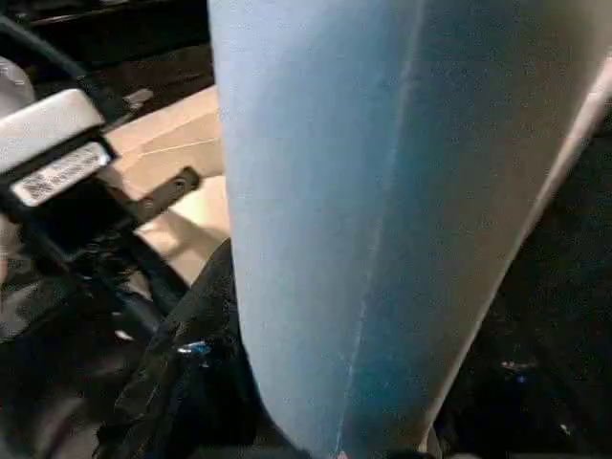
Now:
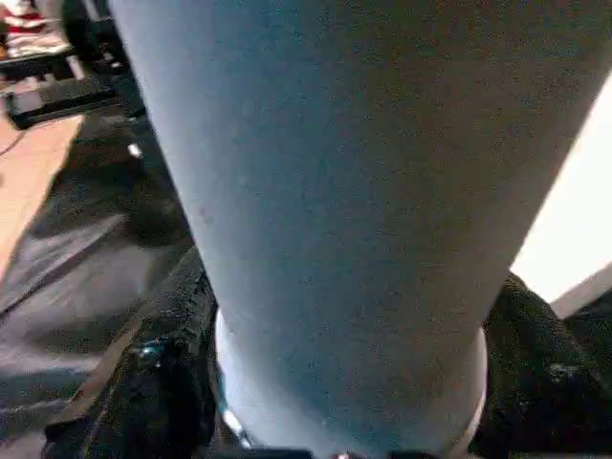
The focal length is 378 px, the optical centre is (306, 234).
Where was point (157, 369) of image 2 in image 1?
on the gripper
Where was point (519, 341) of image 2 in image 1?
on the gripper
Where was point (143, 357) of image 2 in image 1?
on the gripper
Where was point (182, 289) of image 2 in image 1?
on the gripper
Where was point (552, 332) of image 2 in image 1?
on the gripper
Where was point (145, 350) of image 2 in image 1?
on the gripper
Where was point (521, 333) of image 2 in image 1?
on the gripper
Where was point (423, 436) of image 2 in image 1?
out of view
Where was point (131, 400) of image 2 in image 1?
on the gripper
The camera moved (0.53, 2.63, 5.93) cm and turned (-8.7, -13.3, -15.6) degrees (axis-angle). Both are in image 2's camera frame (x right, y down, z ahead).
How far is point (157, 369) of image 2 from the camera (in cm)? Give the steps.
Same point in image 1: it moves with the camera, so can't triangulate
Depth by eye ≈ 6.8 cm
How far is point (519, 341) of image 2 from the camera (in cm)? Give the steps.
Same point in image 1: it moves with the camera, so can't triangulate
Depth by eye ≈ 7.3 cm
